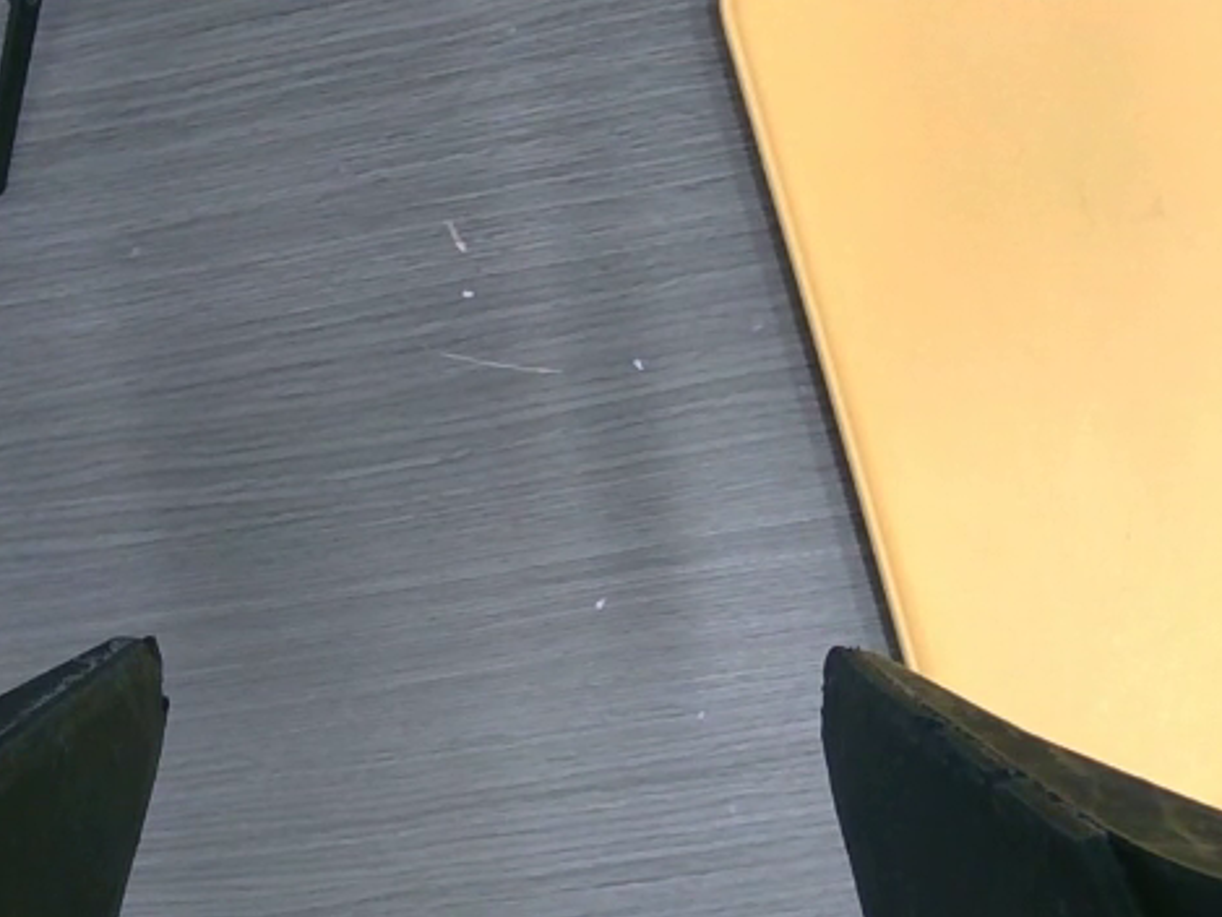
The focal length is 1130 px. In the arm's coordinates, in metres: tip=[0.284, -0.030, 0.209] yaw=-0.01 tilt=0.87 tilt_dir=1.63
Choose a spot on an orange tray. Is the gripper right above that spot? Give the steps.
Orange tray: pixel (1186, 152)
Going straight down, the gripper lands at: (551, 587)
Error right in the picture ~ 0.183 m
Error up in the picture ~ 0.126 m
Picture right, in the arm's axes = (cos(yaw), sin(yaw)) = (cos(-0.01), sin(-0.01)) = (1.000, -0.010)
Picture up, in the arm's axes = (-sin(yaw), cos(yaw)) = (0.010, 1.000)
Move = error right * picture right + error up * picture up = 0.183 * (1.000, -0.010) + 0.126 * (0.010, 1.000) = (0.184, 0.124) m
Target = tip + move = (0.284, -0.030) + (0.184, 0.124) = (0.468, 0.094) m
Length of the move = sqrt(0.184**2 + 0.124**2) = 0.222 m
Lined up (within 0.02 m)? 0.222 >= 0.02, so no
